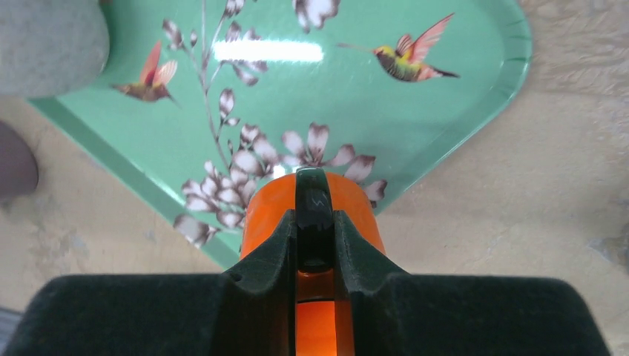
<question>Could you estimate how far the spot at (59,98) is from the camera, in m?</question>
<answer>Depth: 0.296 m.</answer>
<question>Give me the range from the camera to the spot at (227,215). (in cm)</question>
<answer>It's about 30.5 cm away.</answer>
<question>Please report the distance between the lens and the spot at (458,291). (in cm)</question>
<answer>3.3 cm, roughly.</answer>
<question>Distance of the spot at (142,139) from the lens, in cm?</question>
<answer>About 29.3 cm.</answer>
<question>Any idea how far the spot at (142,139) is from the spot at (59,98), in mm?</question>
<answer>It comes to 89 mm.</answer>
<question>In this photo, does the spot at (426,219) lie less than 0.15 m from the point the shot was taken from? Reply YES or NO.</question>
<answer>NO</answer>
